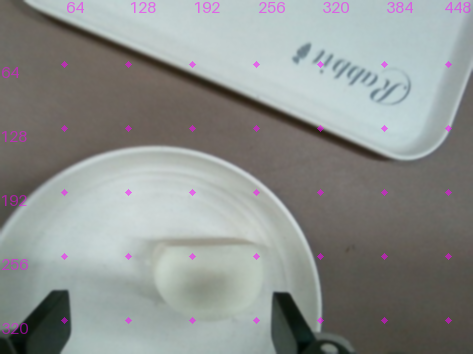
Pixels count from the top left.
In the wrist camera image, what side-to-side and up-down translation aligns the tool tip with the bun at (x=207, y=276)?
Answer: 2 cm right, then 1 cm up.
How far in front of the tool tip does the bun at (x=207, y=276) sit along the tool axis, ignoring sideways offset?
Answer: 3 cm.
